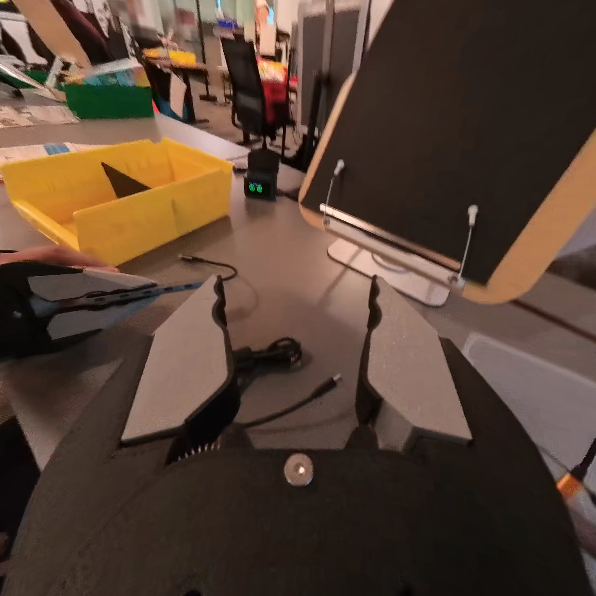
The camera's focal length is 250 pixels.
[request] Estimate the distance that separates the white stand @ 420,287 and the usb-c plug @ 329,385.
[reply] ~260 millimetres
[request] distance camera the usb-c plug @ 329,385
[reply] ~291 millimetres
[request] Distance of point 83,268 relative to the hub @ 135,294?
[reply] ~52 millimetres
